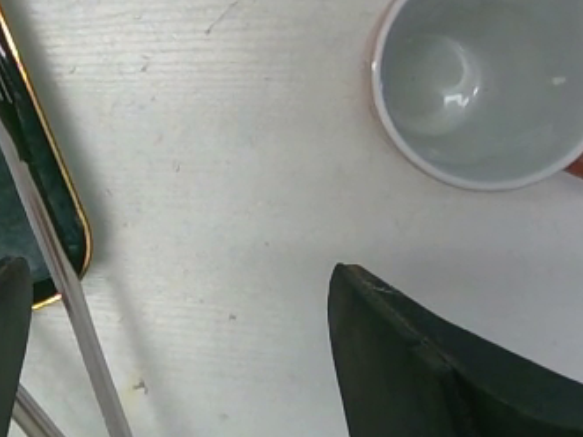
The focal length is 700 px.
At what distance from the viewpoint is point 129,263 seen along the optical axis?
0.349m

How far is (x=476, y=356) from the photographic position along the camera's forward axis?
9.7 centimetres

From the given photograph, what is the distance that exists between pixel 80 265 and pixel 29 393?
0.084 meters

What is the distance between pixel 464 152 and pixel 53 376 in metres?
0.232

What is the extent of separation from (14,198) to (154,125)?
0.080 m

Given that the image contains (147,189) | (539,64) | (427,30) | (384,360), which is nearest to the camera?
(384,360)

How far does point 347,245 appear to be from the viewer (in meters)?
0.351

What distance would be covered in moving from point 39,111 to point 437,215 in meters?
0.198

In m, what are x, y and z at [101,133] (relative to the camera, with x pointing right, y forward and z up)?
(-0.096, 0.339, 0.043)

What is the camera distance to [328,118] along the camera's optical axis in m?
0.342

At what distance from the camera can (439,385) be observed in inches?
3.53

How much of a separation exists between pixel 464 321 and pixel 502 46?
134mm

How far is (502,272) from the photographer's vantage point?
1.166ft

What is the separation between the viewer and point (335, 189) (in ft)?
1.139

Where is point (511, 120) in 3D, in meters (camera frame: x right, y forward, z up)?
(0.091, 0.302, 0.041)

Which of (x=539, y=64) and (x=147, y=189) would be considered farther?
(x=147, y=189)

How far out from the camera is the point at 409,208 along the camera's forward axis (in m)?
0.350

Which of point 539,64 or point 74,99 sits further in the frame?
point 74,99

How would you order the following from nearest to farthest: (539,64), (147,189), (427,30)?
(539,64) < (427,30) < (147,189)

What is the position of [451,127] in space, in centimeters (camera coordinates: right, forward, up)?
(7.5, 34.0, 4.3)

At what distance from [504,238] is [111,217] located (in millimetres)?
193

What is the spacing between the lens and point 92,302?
0.351 meters
